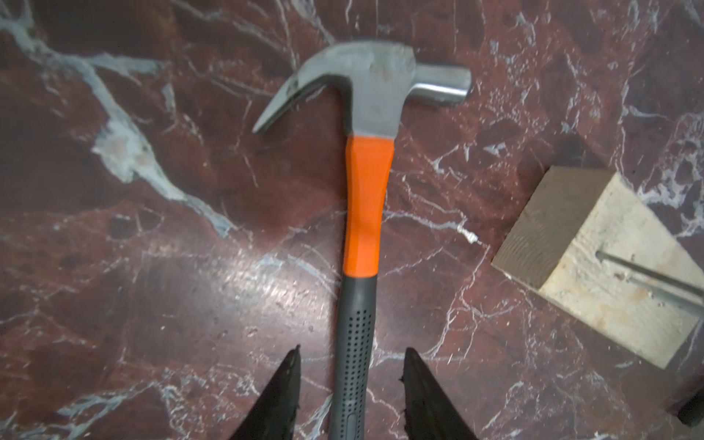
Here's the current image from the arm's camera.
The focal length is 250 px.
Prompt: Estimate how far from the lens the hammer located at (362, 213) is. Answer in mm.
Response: Maybe 131 mm.

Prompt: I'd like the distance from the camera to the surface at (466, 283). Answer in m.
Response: Around 0.185 m.

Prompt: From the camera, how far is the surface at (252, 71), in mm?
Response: Estimated at 117 mm.

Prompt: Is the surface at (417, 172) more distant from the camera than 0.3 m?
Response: nope

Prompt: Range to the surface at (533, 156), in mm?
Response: About 172 mm.

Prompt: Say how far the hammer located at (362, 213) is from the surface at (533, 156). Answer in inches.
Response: approx 5.2 in

